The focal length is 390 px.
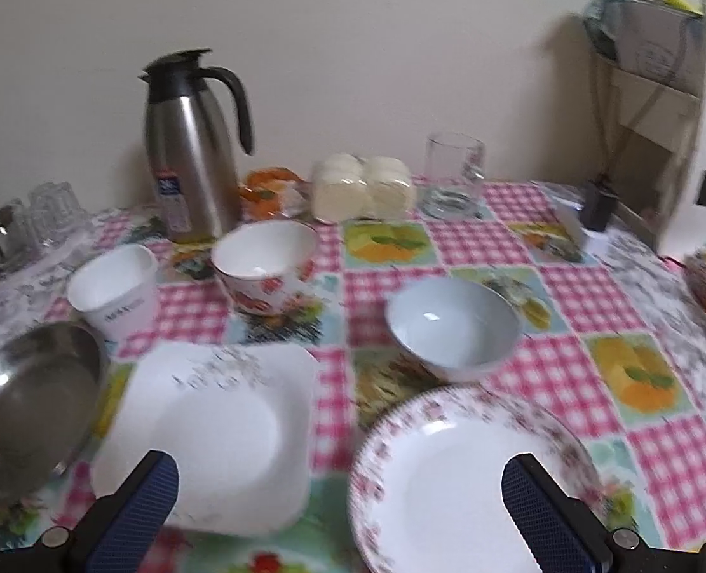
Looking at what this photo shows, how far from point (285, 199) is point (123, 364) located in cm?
31.9

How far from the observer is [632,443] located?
257 mm

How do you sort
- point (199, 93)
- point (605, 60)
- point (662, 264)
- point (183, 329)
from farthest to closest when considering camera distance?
point (605, 60) → point (662, 264) → point (199, 93) → point (183, 329)

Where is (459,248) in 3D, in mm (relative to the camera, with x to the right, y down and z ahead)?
(136, -51, 489)

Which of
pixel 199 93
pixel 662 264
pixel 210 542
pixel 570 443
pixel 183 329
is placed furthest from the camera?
pixel 662 264

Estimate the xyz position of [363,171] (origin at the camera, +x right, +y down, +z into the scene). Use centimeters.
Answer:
(1.6, -16.4, 54.1)

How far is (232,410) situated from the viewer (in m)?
0.295

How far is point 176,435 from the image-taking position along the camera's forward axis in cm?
27.2

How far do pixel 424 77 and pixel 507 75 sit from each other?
0.529 ft

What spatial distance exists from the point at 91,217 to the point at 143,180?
0.439 feet

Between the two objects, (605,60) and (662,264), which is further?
(605,60)

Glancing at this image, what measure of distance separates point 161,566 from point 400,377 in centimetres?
24.5

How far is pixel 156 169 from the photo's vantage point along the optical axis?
0.465 m

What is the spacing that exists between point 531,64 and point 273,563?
0.819m

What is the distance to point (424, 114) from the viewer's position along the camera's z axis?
650 mm

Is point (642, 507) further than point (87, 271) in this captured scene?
No

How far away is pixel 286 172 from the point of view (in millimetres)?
618

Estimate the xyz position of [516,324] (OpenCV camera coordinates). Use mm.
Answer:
(136, 28, 304)

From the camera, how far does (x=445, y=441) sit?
268mm

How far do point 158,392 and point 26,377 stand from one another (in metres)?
0.210

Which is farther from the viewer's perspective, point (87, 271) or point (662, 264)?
point (662, 264)

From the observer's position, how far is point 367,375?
0.330m

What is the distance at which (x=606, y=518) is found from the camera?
20.8 cm
